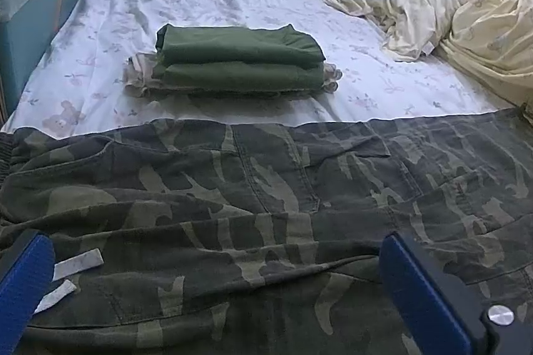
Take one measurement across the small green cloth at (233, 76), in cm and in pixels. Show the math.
Real span ≈ 25.8 cm
Endpoints: (154, 75), (323, 78)
Span in pixels = sqrt((323 - 154)^2 + (78 - 75)^2) = 169 px
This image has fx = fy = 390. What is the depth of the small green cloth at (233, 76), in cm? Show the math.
Distance from the camera = focal length * real span / span in pixels = 390 * 25.8 / 169 = 59.5 cm
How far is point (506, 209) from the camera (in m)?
0.403
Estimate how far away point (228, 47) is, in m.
0.562
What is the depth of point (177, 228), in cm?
34.2
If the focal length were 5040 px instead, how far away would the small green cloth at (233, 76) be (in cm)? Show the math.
Distance from the camera = focal length * real span / span in pixels = 5040 * 25.8 / 169 = 769.4 cm
